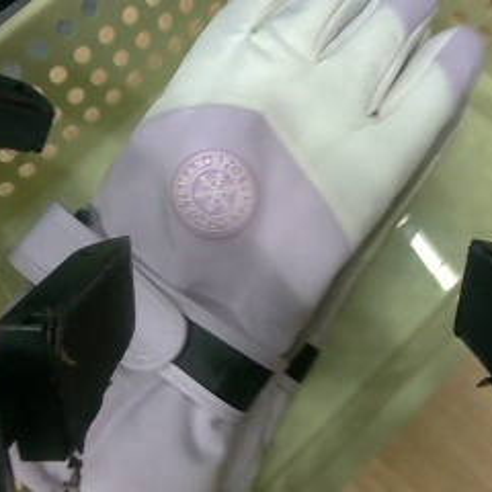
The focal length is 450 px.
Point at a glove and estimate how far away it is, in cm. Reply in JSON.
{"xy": [290, 130], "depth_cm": 16.0}
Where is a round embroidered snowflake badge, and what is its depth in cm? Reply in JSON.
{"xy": [214, 183], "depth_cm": 15.4}
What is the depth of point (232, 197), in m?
0.155
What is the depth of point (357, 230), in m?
0.152
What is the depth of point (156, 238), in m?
0.156
